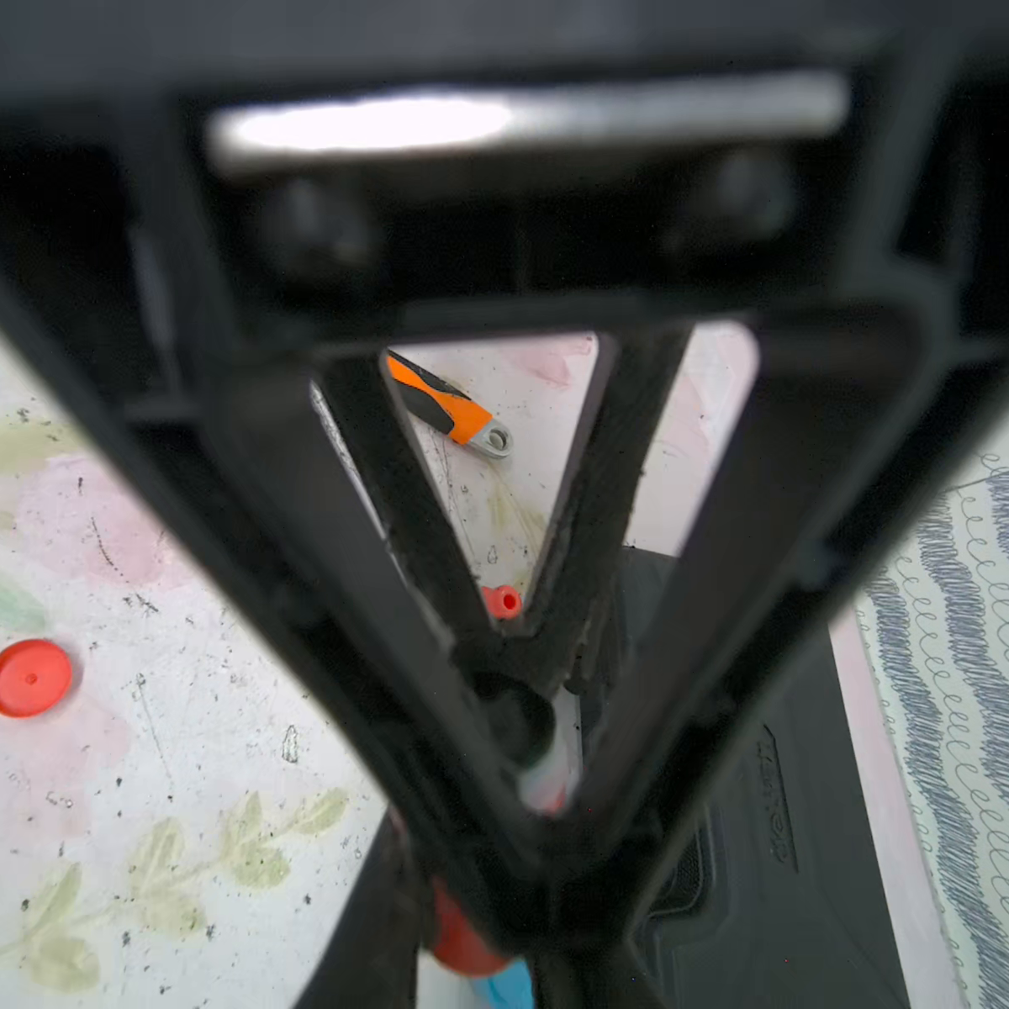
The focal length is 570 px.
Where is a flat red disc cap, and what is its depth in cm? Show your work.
Position in the image: (28, 678)
Edge pixels: (11, 645), (45, 712)
Apparent size = sqrt((45 - 11)**2 + (712 - 645)**2) = 75 px
Actual size ~ 2.8 cm
Distance = focal length * actual size / apparent size = 570 * 2.8 / 75 = 21.3 cm
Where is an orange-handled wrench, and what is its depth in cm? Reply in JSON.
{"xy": [444, 408], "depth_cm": 34.0}
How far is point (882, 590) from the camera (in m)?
0.53
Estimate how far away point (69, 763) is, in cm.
21.5
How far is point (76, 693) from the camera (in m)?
0.22
